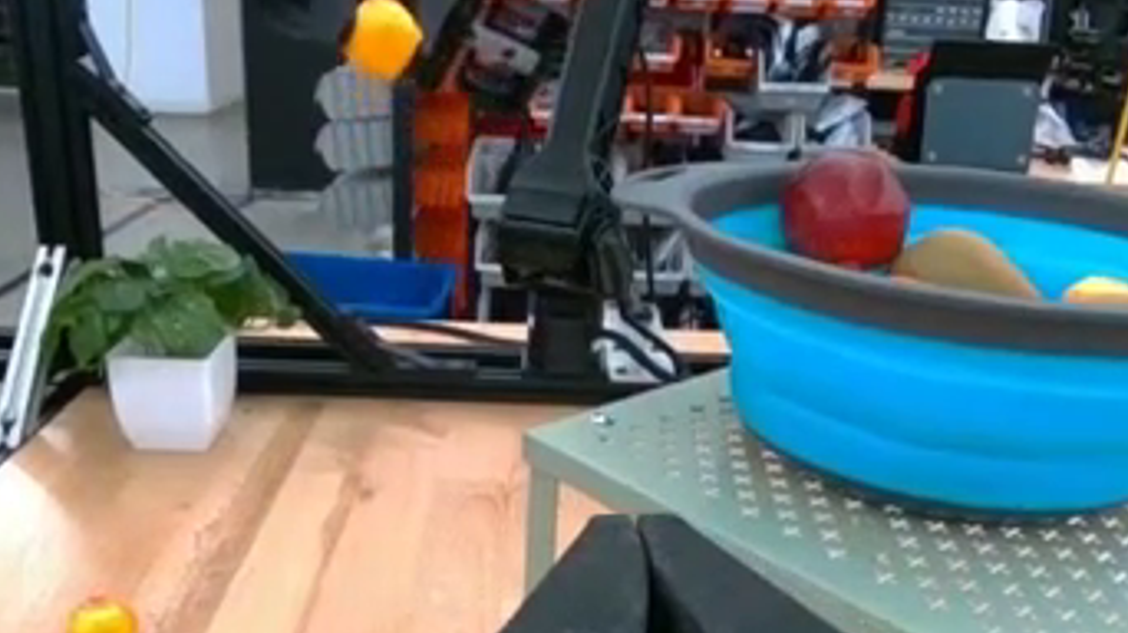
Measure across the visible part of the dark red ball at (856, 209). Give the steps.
True span ≈ 4.6 cm
Endpoints: (783, 209), (908, 209)
Span in the image = 908 - 783 = 125 px
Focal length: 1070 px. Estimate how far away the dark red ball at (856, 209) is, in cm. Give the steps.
Depth = focal length * true span / span in the image = 1070 * 4.6 / 125 = 39.4 cm
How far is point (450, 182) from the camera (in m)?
2.799
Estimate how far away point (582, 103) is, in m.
0.753
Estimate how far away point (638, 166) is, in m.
2.391
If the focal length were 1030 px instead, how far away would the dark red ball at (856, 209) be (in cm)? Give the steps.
Depth = focal length * true span / span in the image = 1030 * 4.6 / 125 = 37.9 cm
